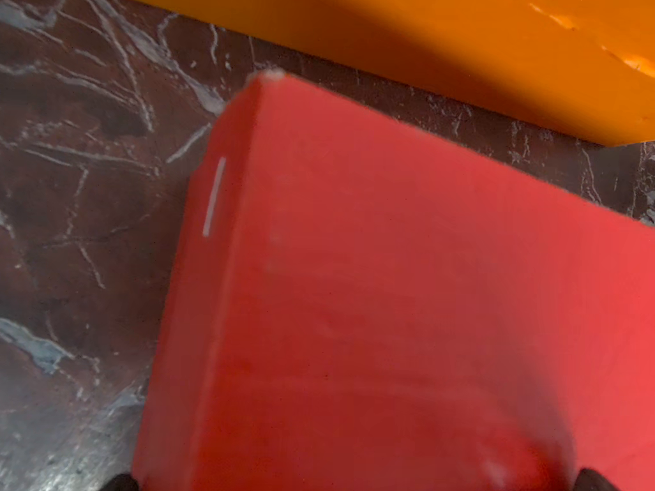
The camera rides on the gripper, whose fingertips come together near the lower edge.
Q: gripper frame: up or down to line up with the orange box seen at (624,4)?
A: up
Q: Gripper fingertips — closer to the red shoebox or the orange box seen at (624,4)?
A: the red shoebox
